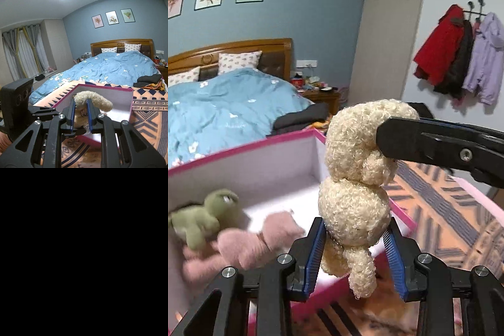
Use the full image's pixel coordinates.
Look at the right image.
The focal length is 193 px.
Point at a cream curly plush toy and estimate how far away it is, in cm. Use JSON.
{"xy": [357, 178], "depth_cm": 10.0}
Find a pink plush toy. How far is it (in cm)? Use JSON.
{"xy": [251, 244], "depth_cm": 18.7}
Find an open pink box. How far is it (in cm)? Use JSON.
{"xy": [279, 153], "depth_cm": 30.2}
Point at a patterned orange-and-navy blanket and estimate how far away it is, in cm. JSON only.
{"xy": [435, 213], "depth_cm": 36.0}
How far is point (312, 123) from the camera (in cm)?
73.5
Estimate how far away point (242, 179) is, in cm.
27.9
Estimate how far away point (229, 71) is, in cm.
120.4
